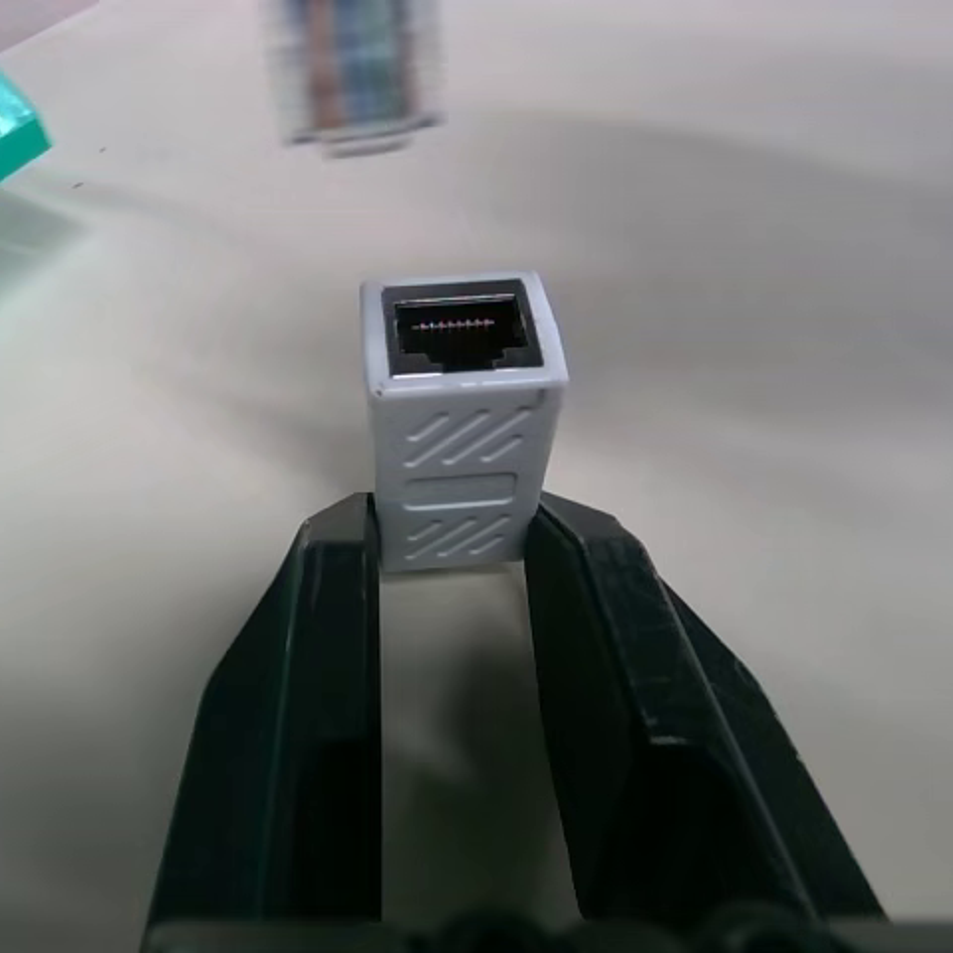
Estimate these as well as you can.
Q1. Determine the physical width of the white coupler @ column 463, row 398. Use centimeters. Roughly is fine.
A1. 2

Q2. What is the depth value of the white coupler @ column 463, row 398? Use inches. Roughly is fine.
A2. 3

